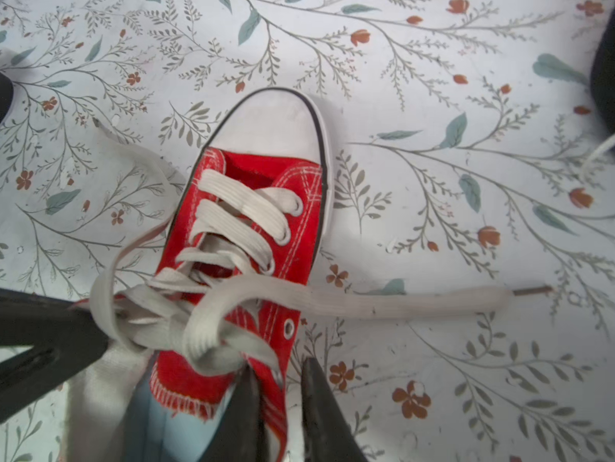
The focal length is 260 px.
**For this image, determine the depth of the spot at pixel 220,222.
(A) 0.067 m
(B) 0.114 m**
B

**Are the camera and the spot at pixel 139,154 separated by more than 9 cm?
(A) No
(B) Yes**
B

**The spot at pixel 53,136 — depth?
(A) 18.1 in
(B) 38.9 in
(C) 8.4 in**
C

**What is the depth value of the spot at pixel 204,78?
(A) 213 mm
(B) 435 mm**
A

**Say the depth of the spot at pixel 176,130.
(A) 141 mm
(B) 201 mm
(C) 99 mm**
B

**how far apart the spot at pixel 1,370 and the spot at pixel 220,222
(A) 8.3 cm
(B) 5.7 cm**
A

